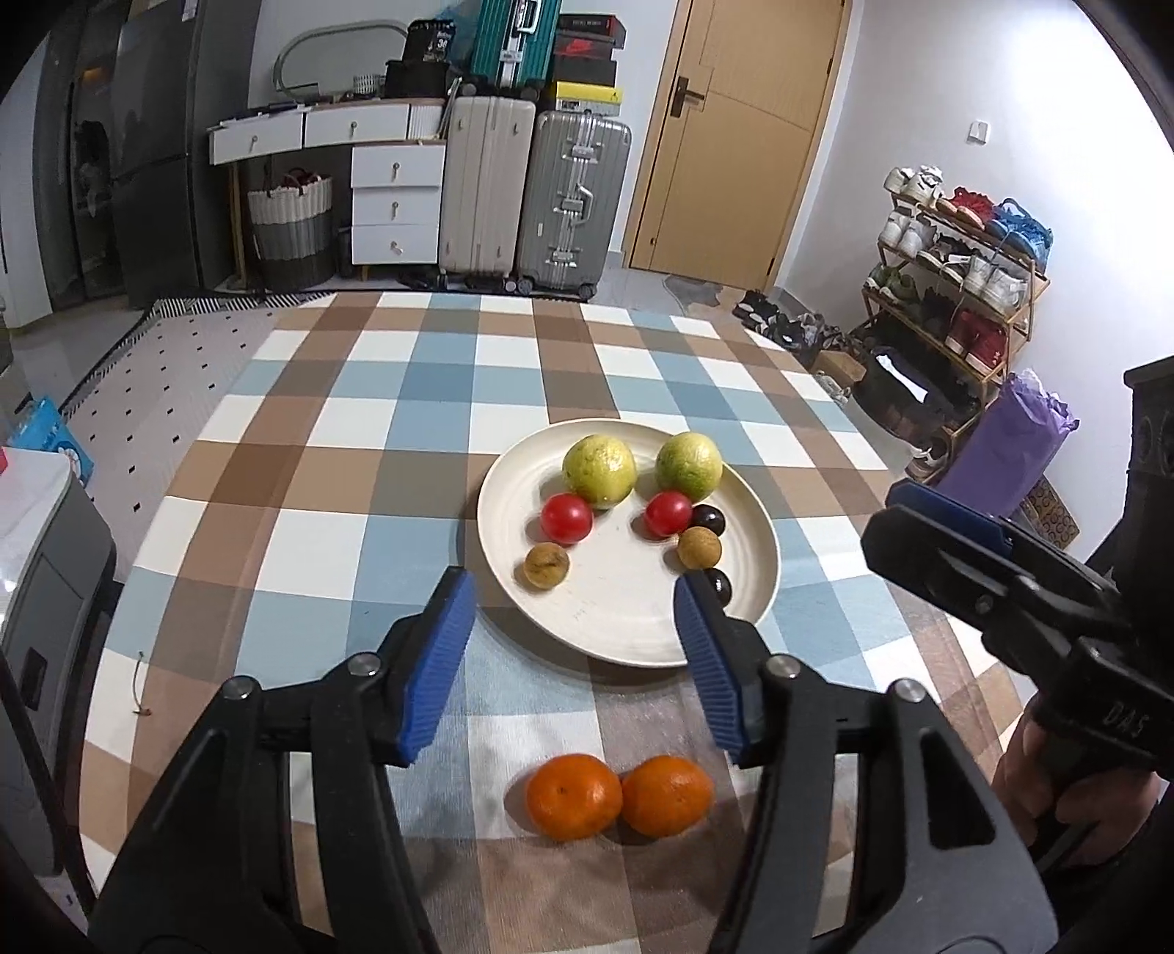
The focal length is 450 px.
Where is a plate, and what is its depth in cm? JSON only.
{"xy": [613, 604], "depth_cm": 25.5}
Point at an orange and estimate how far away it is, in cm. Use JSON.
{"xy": [572, 796], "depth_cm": 14.6}
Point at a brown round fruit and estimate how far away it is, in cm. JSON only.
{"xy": [548, 564], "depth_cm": 24.2}
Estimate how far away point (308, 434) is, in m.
0.315
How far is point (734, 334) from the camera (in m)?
0.624
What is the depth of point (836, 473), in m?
0.406
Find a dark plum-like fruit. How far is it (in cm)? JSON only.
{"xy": [711, 518], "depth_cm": 29.2}
